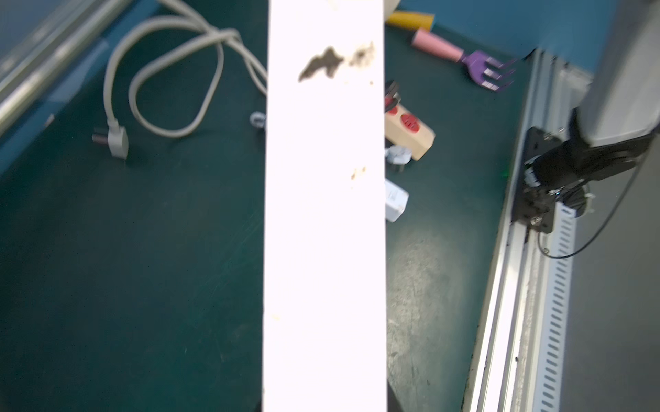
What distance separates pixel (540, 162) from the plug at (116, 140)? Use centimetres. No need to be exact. 67 cm
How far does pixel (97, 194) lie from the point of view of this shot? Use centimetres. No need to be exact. 32 cm
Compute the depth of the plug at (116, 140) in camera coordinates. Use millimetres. 321 mm
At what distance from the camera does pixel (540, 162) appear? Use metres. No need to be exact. 0.40 m
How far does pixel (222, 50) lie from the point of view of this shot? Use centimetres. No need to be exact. 40 cm
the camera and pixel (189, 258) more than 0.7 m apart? nope
